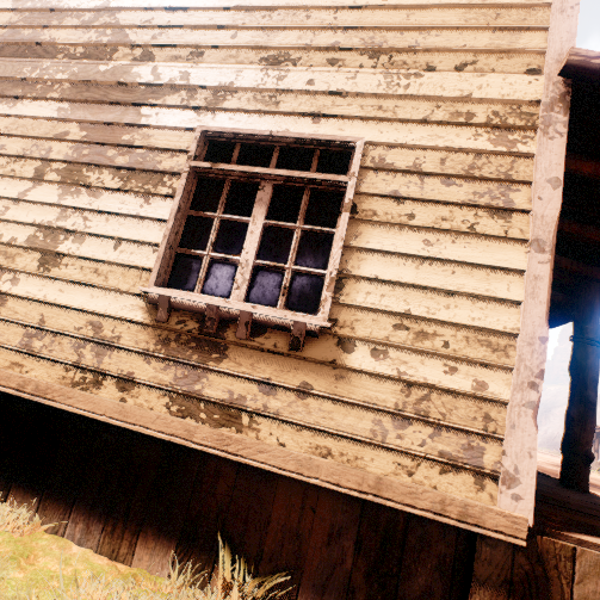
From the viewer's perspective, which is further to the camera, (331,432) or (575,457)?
(575,457)

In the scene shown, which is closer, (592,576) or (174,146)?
(592,576)

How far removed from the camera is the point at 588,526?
2604 millimetres

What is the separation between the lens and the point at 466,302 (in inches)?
102

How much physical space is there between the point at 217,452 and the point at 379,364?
1.21m

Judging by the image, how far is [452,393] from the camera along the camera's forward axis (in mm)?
2470

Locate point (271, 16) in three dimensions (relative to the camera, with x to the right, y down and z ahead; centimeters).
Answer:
(-27, -254, 343)

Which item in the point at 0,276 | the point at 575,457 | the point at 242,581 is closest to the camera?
the point at 242,581

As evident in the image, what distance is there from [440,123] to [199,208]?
2.01 meters

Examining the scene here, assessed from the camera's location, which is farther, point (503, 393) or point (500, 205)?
point (500, 205)

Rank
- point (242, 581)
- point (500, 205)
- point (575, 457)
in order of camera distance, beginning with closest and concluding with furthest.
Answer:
point (242, 581)
point (500, 205)
point (575, 457)

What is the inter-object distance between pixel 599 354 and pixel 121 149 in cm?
601

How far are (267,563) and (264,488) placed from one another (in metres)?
0.45

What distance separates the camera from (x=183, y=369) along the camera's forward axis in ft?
8.99

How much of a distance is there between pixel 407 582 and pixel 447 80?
3.48 meters

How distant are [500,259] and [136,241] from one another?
2.71m

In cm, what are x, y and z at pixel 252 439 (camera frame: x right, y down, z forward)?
(-32, 92, 250)

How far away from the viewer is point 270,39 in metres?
3.36

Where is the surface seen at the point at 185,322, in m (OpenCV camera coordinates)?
(-0.87, 0.17, 2.82)

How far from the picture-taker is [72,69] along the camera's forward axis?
3.61m

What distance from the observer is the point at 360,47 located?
10.5 ft

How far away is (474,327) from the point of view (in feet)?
8.33

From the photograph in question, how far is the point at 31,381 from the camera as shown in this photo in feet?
9.07
